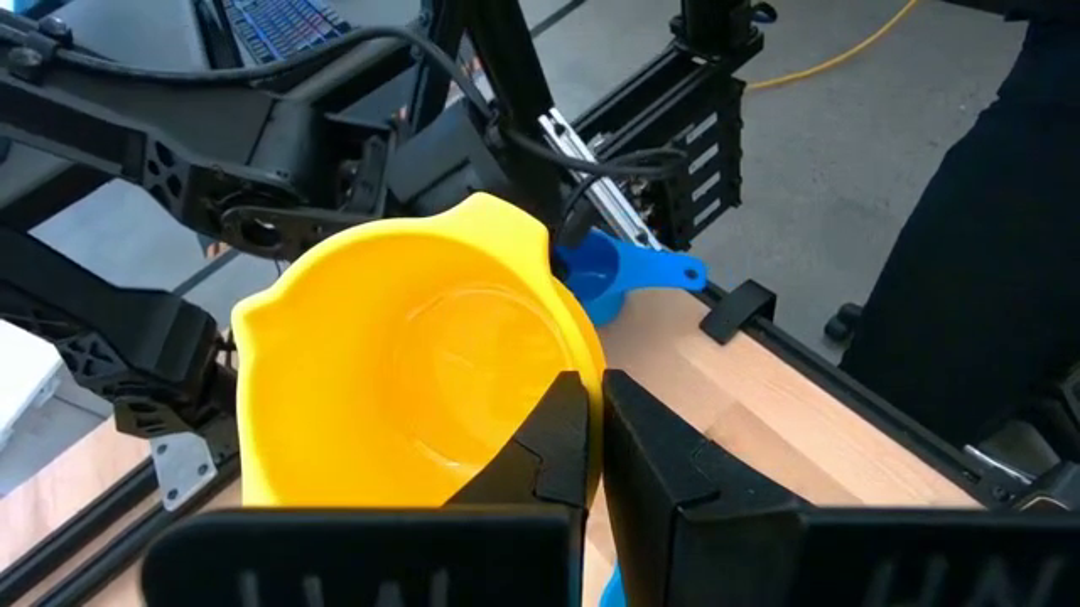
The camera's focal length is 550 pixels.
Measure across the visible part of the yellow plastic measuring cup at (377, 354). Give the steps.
Actual span: about 7.5 cm
Endpoints: (239, 364), (598, 340)
Apparent span = sqrt((598 - 239)^2 + (364 - 340)^2) = 360 px
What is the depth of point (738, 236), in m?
1.378
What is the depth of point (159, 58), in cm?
67.4
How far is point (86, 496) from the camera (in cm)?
51.1
